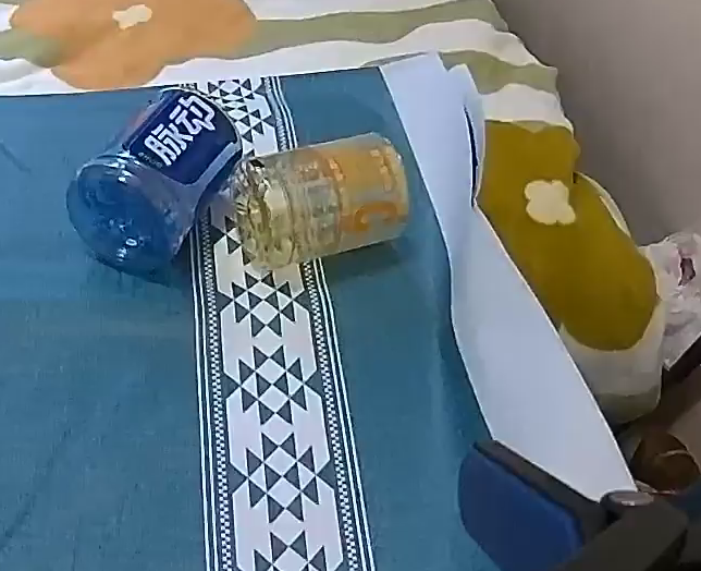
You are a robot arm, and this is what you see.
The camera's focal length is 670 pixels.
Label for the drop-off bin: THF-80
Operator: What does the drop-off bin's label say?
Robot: The drop-off bin's label says THF-80.
Operator: Check whether the distance from the camera to the blue cloth seen at (20, 372) is below 0.4 meters.
Robot: yes
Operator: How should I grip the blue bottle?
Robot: Grip it gently around its sides, since it looks like thin plastic that could dent or roll.
Operator: Tell me how far into the scene the yellow bottle seen at (322, 203) sits, measured from the camera. Give it in m.
Robot: 0.311 meters
Operator: Quick one: depth of the blue bottle seen at (158, 185) (m)?
Robot: 0.281 meters
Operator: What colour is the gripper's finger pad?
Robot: The finger pad is dark blue.
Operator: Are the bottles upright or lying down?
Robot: Both bottles are lying on their sides.
